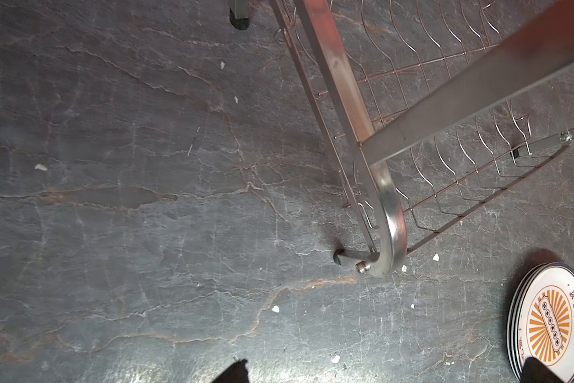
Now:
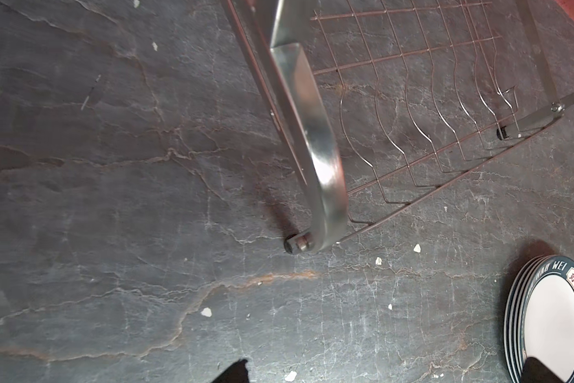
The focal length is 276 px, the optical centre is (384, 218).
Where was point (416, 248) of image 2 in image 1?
[435, 257]
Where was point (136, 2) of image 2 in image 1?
[222, 65]
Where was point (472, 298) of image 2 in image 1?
[481, 300]
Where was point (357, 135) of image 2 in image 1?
[389, 162]
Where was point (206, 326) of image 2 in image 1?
[275, 319]
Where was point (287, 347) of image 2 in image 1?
[333, 337]
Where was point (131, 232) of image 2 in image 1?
[223, 248]
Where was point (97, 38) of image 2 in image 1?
[197, 97]
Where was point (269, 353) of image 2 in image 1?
[320, 340]
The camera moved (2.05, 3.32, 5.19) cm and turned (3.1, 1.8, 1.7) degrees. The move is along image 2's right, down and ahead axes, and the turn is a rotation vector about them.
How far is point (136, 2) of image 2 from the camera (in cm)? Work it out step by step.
Match in image 1: (222, 65)
Lens distortion: small, but non-square pixels can throw off triangulation
Depth ≈ 19.5 cm
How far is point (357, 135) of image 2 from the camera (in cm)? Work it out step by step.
Match in image 1: (389, 162)
Lens distortion: small
Without the rotation = (389, 162) rotated by (-3.1, -1.8, -1.7) degrees = (379, 177)
Shift in y = 177 - 135 = 42 px
Pixels from centre = 177 - 218 = -41 px
Depth = (focal length * move down - pixels from centre * move ahead) / shift = (276 * 3.32 - (-41) * 5.19) / 42 = (916.32 - (-212.79)) / 42 = 1129.11 / 42 = 26.9 cm
